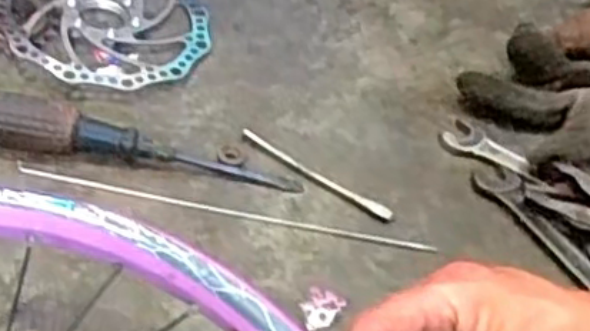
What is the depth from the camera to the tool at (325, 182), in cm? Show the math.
Edge pixels: (241, 134), (393, 219)
Actual size across the view ≈ 10.8 cm
Apparent size = √((393 − 241)² + (219 − 134)²) = 174 px
Focal length ≈ 880 px
Distance = focal length × actual size ÷ apparent size = 880 × 10.8 ÷ 174 = 54.6 cm
